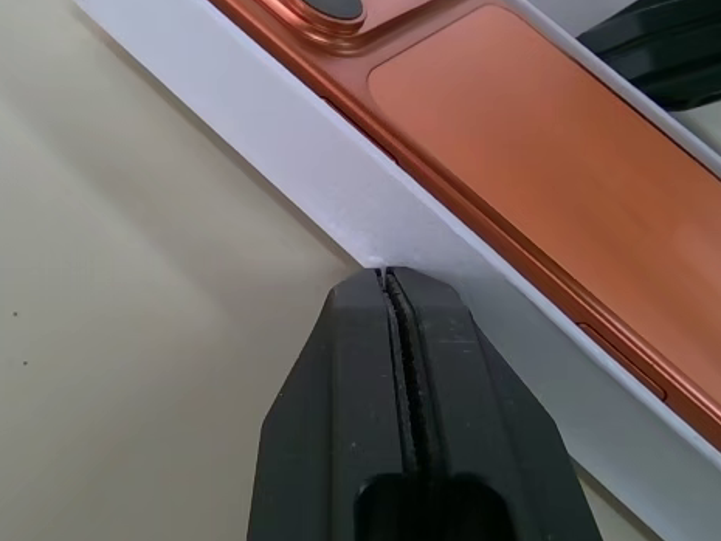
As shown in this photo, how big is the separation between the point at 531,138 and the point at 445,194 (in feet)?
0.096

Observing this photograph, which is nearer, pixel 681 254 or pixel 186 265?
pixel 186 265

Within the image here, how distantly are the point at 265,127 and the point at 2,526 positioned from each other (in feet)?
0.216

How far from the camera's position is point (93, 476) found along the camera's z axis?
0.249ft

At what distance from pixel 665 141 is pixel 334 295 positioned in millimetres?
97

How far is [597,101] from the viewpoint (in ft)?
0.454

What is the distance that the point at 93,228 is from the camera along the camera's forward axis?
92mm

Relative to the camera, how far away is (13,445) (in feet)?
0.243

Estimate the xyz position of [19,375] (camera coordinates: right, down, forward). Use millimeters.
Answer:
(-44, 14, 78)

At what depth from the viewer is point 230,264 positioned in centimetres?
9.9

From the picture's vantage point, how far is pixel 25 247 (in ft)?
0.282

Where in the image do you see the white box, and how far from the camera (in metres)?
(343, 191), 0.096 metres

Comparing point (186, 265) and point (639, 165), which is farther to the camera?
point (639, 165)

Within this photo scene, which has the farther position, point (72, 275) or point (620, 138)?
point (620, 138)

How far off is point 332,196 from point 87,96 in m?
0.048

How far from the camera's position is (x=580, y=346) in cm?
8.9

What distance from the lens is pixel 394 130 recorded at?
99 millimetres

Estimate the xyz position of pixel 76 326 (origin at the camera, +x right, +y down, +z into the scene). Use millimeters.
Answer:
(-40, 8, 84)
